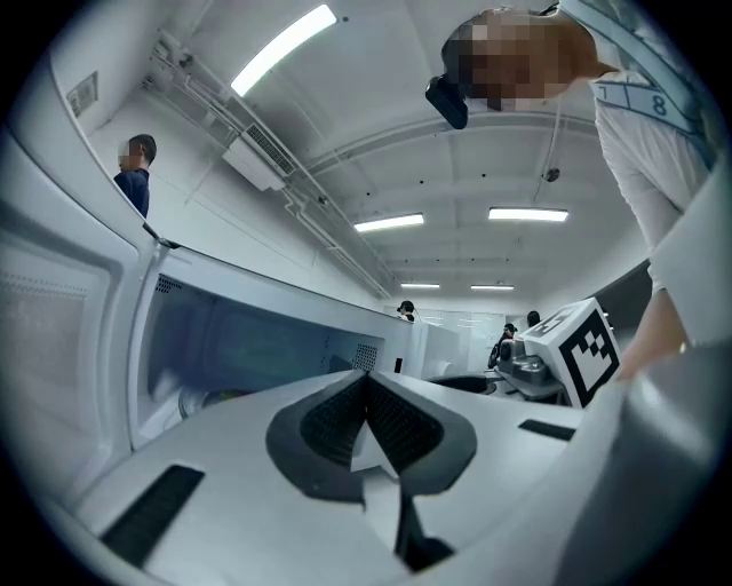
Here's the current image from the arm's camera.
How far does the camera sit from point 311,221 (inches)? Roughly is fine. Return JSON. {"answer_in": 116}
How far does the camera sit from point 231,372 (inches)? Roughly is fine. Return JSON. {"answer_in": 13}
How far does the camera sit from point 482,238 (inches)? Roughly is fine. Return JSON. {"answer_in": 145}
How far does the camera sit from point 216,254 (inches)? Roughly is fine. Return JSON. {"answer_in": 79}
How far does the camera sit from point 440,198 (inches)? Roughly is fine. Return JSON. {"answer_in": 113}
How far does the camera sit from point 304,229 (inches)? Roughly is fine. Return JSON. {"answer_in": 136}
